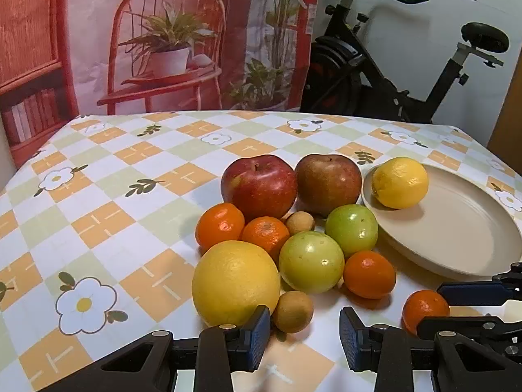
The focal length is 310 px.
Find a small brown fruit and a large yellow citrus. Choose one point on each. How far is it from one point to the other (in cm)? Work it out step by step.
Small brown fruit: at (293, 311), depth ~ 19.5 cm
Large yellow citrus: at (236, 283), depth ~ 16.8 cm
Gap in the image plane ~ 3.8 cm
Depth gap = 19.5 - 16.8 = 2.7 cm
Straight-line distance = sqrt(gap in the image plane**2 + depth gap**2) = sqrt(3.8**2 + 2.7**2) = 4.7 cm
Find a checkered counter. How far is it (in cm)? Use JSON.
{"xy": [105, 218], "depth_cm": 26.4}
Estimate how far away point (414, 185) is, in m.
0.30
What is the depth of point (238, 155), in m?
0.39
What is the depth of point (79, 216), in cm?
26.1
